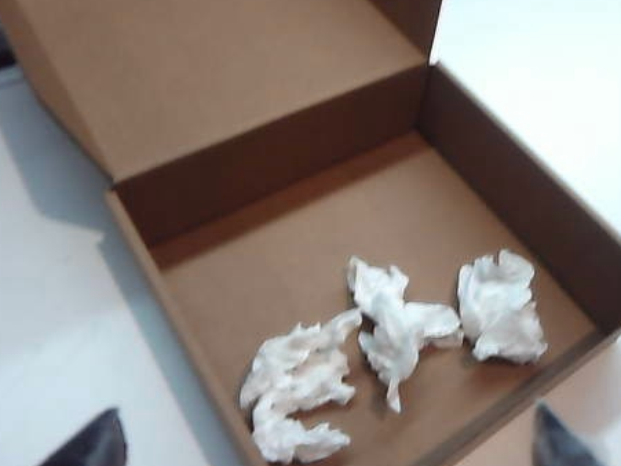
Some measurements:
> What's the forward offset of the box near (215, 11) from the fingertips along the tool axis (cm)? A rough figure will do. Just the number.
32
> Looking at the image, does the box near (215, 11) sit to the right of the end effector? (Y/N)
N
